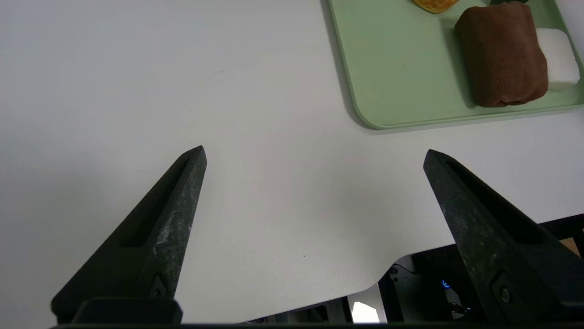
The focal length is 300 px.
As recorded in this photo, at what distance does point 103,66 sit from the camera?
30.3 centimetres

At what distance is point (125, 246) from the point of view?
2.96 inches

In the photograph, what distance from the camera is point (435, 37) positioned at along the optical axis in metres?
0.404

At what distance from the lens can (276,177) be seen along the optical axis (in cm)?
31.2

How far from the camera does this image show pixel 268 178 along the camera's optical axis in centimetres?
31.0

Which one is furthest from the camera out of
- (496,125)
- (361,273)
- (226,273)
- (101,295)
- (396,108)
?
(496,125)

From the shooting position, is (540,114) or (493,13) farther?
(540,114)

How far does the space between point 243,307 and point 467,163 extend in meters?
0.311

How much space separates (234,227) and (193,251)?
0.144 feet

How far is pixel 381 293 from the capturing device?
361 mm

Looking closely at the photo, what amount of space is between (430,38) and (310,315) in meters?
0.383

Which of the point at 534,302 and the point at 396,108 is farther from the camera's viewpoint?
the point at 396,108

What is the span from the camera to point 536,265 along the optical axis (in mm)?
69

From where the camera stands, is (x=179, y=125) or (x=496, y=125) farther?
(x=496, y=125)

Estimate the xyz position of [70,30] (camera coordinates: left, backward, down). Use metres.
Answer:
(0.233, -0.305, -0.142)

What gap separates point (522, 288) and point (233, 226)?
24.9 centimetres

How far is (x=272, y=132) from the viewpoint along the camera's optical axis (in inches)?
12.71

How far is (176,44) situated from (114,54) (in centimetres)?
6.4

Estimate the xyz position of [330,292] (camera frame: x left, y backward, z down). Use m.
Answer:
(-0.039, -0.293, 0.126)

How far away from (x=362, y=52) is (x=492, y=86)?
0.164 m

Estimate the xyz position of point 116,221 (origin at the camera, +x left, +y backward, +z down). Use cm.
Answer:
(16.2, -27.1, 5.1)

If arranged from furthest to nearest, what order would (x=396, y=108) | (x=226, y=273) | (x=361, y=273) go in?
1. (x=396, y=108)
2. (x=361, y=273)
3. (x=226, y=273)

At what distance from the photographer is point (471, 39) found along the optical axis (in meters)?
0.376
